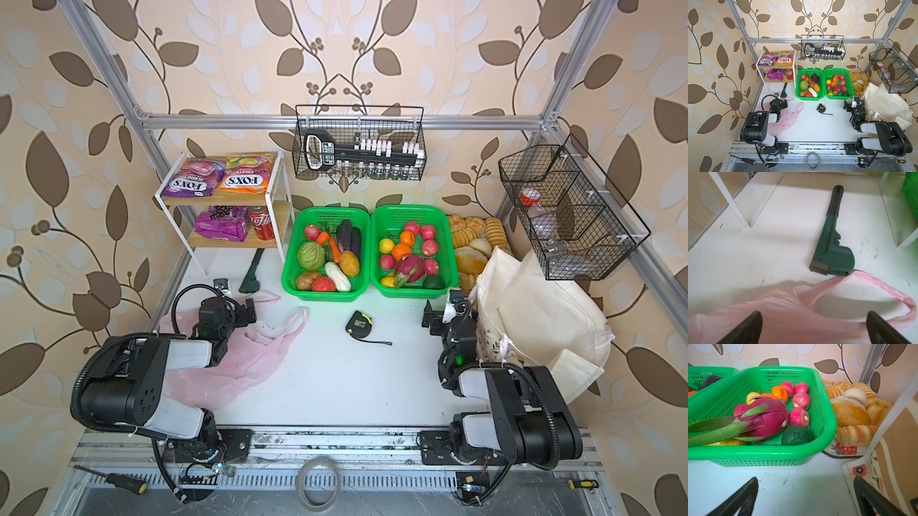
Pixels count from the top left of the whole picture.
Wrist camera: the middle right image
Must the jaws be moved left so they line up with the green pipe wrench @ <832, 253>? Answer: No
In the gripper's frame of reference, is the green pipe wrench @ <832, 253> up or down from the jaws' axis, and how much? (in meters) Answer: Up: 0.02 meters
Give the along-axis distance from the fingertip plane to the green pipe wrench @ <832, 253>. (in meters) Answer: 0.08 meters
